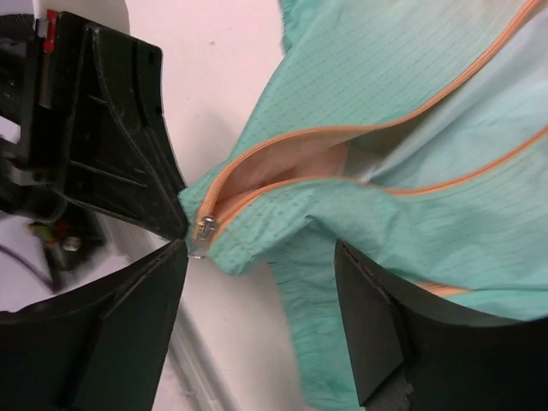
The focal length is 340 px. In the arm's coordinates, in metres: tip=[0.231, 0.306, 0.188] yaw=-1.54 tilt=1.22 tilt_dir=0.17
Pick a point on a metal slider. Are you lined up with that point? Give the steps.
Metal slider: at (205, 229)
Going straight down, the gripper lands at: (322, 279)
Error right in the picture ≈ -0.044 m
Error up in the picture ≈ 0.018 m
Picture right, in the arm's axes = (cos(yaw), sin(yaw)) = (cos(-1.54), sin(-1.54)) = (0.031, -1.000)
Picture up, in the arm's axes = (-sin(yaw), cos(yaw)) = (1.000, 0.031)
Move = error right × picture right + error up × picture up = -0.044 × (0.031, -1.000) + 0.018 × (1.000, 0.031) = (0.017, 0.045) m
Goal = tip + move = (0.231, 0.306) + (0.017, 0.045) = (0.248, 0.351) m
Length of the move = √(0.017² + 0.045²) = 0.048 m
Lined up (within 0.02 m)? 0.048 ≥ 0.02, so no
